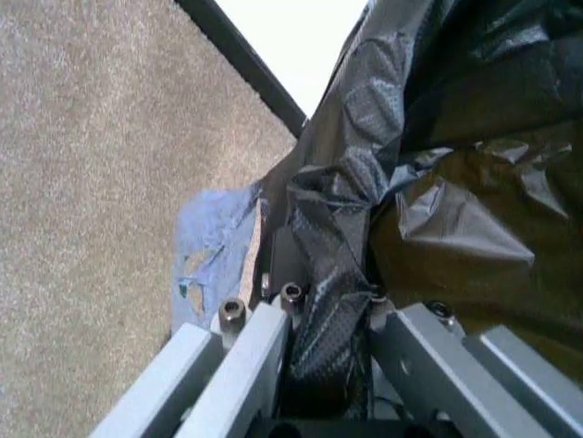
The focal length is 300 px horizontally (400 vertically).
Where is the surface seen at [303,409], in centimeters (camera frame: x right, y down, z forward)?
(0.3, 4.2, 8.8)

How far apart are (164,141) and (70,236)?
151 millimetres

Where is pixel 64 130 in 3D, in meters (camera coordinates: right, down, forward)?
(-0.263, -0.077, 0.341)

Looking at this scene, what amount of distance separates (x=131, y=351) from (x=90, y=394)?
5.5 centimetres

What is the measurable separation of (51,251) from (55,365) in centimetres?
9.6

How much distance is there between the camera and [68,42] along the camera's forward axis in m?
0.344

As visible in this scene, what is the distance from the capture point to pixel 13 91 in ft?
1.013

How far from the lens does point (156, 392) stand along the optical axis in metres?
0.063

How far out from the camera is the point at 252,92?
545 millimetres

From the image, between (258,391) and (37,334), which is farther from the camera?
(37,334)

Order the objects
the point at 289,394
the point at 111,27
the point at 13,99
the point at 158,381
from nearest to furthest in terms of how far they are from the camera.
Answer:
1. the point at 158,381
2. the point at 289,394
3. the point at 13,99
4. the point at 111,27

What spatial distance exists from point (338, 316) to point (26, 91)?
39.5cm

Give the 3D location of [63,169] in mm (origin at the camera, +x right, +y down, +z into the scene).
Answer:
(-263, -42, 340)

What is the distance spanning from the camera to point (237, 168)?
52.7 centimetres

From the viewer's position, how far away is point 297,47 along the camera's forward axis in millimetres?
446

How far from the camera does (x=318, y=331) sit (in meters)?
0.088

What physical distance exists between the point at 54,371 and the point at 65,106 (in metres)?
0.225

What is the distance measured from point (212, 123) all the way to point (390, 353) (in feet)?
1.501

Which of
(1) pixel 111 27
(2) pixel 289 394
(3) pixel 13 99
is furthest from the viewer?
(1) pixel 111 27

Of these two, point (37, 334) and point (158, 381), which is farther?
point (37, 334)

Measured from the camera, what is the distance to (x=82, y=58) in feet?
1.165

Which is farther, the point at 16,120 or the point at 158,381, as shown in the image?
the point at 16,120

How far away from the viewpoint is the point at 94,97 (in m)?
0.365
